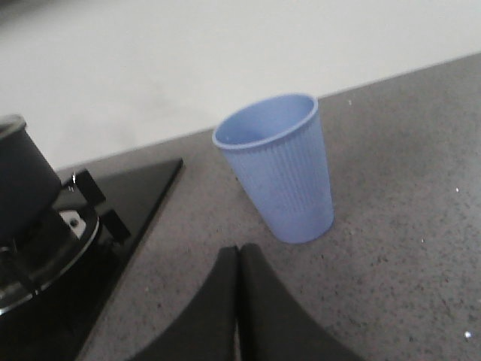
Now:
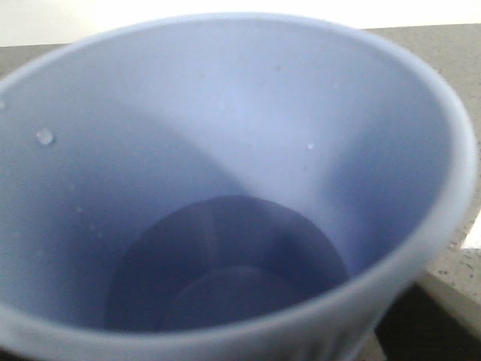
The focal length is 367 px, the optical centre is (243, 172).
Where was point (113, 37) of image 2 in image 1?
[242, 108]
